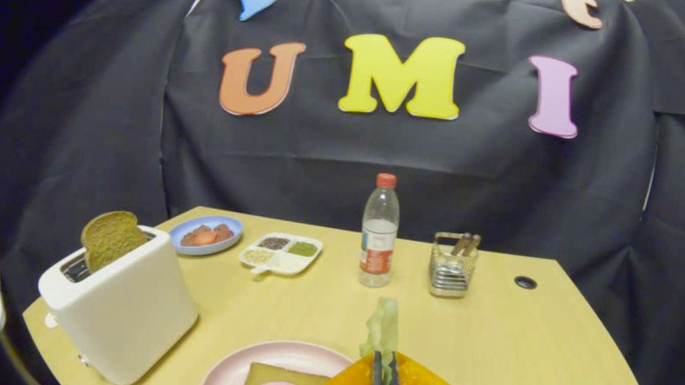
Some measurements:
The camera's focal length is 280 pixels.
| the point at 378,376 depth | 9.8cm |
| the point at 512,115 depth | 67.6cm |
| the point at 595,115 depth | 56.6cm |
